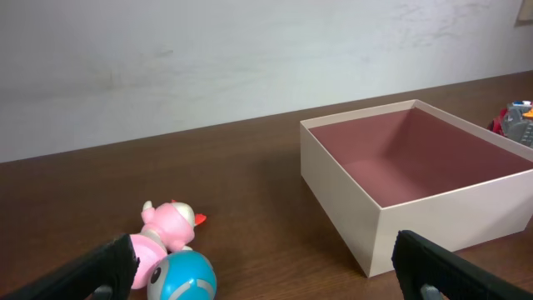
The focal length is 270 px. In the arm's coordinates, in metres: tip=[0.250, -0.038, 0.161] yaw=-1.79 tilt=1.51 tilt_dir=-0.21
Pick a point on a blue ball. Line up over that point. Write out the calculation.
Blue ball: at (181, 279)
Where the gripper would land: below the image
Offset right in the image ~ -0.080 m
Offset up in the image ~ 0.073 m
Image right, in the arm's axes = (cos(yaw), sin(yaw)) = (cos(-1.79), sin(-1.79)) = (-0.217, -0.976)
Image up, in the arm's axes = (-sin(yaw), cos(yaw)) = (0.976, -0.217)
Move = offset right * image right + offset up * image up = -0.080 * (-0.217, -0.976) + 0.073 * (0.976, -0.217) = (0.089, 0.062) m
New position = tip + move = (0.250, -0.038) + (0.089, 0.062) = (0.339, 0.024) m
Length of the move = sqrt(0.089**2 + 0.062**2) = 0.108 m
Lined up before moving (within 0.02 m)? 0.108 >= 0.02, so no
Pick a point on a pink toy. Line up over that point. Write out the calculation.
Pink toy: at (171, 220)
Where the gripper would land: below the image
Offset right in the image ~ -0.120 m
Offset up in the image ~ 0.160 m
Image right, in the arm's axes = (cos(yaw), sin(yaw)) = (cos(-1.79), sin(-1.79)) = (-0.217, -0.976)
Image up, in the arm's axes = (-sin(yaw), cos(yaw)) = (0.976, -0.217)
Move = offset right * image right + offset up * image up = -0.120 * (-0.217, -0.976) + 0.160 * (0.976, -0.217) = (0.182, 0.082) m
New position = tip + move = (0.250, -0.038) + (0.182, 0.082) = (0.432, 0.044) m
Length of the move = sqrt(0.182**2 + 0.082**2) = 0.200 m
Lined up before moving (within 0.02 m)? 0.200 >= 0.02, so no
